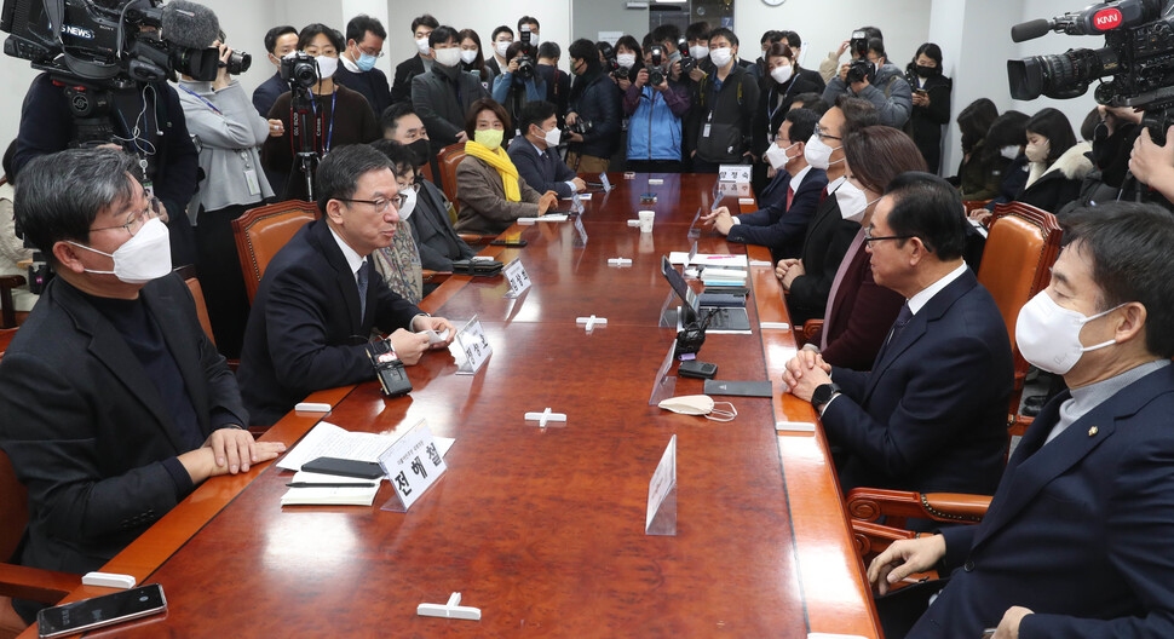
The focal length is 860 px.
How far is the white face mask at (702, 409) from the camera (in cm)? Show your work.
Edge pixels: (659, 402), (736, 417)
Actual size ≈ 18.8 cm
Apparent size = √((736 - 659)² + (417 - 402)²) = 78 px
Distance = focal length × actual size / apparent size = 860 × 18.8 / 78 = 207.3 cm
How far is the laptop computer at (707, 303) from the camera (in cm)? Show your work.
Edge pixels: (662, 258), (750, 333)
Actual size ≈ 36.4 cm
Apparent size = √((750 - 662)² + (333 - 258)²) = 116 px
Distance = focal length × actual size / apparent size = 860 × 36.4 / 116 = 269.9 cm
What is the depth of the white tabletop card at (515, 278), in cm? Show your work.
Edge pixels: (506, 264), (521, 295)
Actual size ≈ 12.4 cm
Apparent size = √((521 - 506)² + (295 - 264)²) = 34 px
Distance = focal length × actual size / apparent size = 860 × 12.4 / 34 = 313.6 cm
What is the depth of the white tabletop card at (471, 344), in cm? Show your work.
Edge pixels: (459, 328), (478, 370)
Actual size ≈ 12.6 cm
Apparent size = √((478 - 459)² + (370 - 328)²) = 46 px
Distance = focal length × actual size / apparent size = 860 × 12.6 / 46 = 235.6 cm
